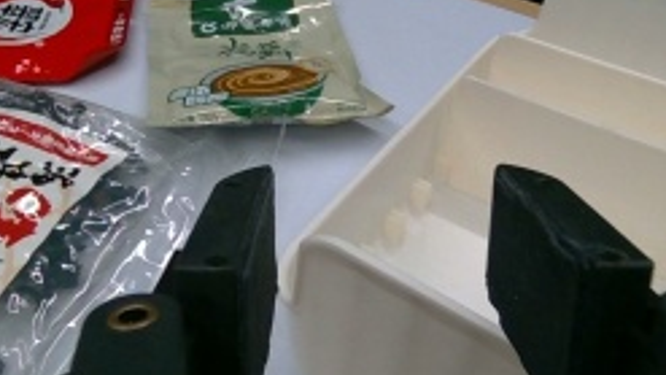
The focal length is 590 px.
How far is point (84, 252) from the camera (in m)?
0.230
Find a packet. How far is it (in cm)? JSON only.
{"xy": [252, 63], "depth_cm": 34.8}
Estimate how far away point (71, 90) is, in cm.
33.8
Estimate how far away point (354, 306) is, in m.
0.147
